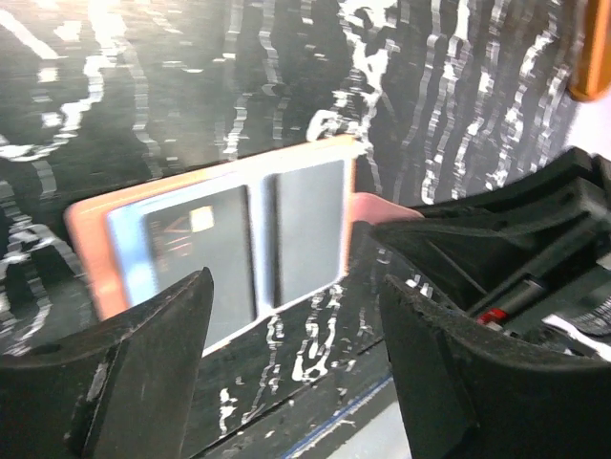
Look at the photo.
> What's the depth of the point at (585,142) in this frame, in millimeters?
582 millimeters
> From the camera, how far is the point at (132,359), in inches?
3.2 inches
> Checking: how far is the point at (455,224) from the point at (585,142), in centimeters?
53.4 centimeters
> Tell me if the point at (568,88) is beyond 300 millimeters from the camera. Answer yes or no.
Yes
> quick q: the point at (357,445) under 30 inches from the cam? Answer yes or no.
Yes
